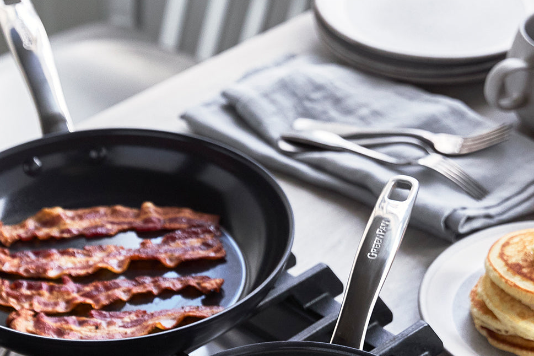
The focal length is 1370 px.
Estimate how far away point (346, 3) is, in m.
1.334
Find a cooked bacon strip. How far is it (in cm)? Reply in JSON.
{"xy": [81, 292], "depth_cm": 97.3}
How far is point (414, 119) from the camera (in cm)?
117.2
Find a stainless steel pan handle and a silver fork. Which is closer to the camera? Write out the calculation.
Stainless steel pan handle: pixel (375, 259), depth ≈ 86.2 cm
Silver fork: pixel (415, 132), depth ≈ 113.6 cm
Depths: 86.2 < 113.6
Answer: stainless steel pan handle
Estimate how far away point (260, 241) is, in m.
1.014
